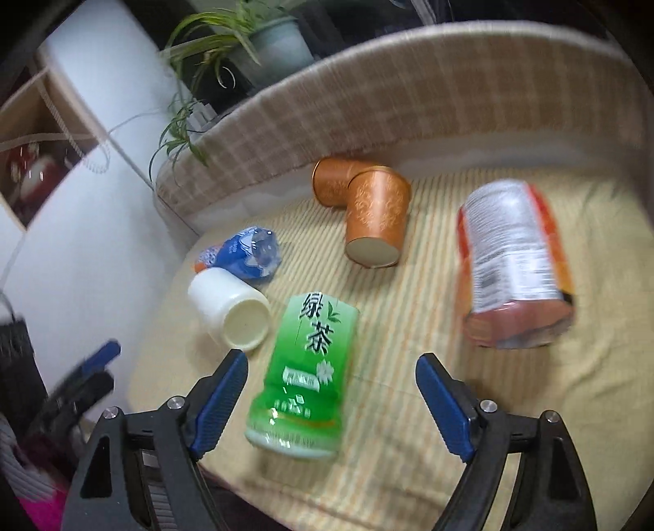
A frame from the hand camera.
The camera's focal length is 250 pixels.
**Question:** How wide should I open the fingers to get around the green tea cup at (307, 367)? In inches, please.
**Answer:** I'd estimate 2.1 inches.

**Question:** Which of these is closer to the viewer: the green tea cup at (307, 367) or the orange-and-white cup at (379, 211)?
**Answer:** I'd say the green tea cup.

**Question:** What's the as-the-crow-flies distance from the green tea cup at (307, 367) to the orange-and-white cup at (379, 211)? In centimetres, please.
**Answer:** Estimated: 14.6 centimetres.

